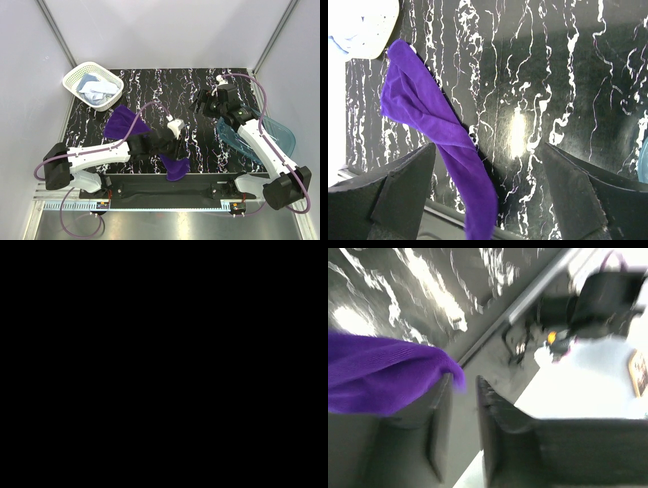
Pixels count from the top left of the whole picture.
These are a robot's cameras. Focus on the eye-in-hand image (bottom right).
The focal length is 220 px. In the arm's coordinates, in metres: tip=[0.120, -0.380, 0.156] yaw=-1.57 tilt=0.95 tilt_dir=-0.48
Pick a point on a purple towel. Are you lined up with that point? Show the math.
Purple towel: at (357, 374)
Where the gripper would land if it went straight down: (412, 367)
Gap right in the image ≈ -0.051 m
Gap up in the image ≈ -0.005 m
Image right, in the arm's axes = (cos(yaw), sin(yaw)) = (cos(-1.57), sin(-1.57)) = (0.001, -1.000)
Image up, in the arm's axes = (-sin(yaw), cos(yaw)) = (1.000, 0.001)
Move = gap right × image right + gap up × image up = -0.051 × (0.001, -1.000) + (-0.005) × (1.000, 0.001) = (-0.005, 0.051) m
Target = tip + move = (0.120, -0.380) + (-0.005, 0.051) = (0.115, -0.329) m
Distance to move = √((-0.005)² + 0.051²) = 0.051 m
Lined up (within 0.02 m)? 0.051 ≥ 0.02, so no
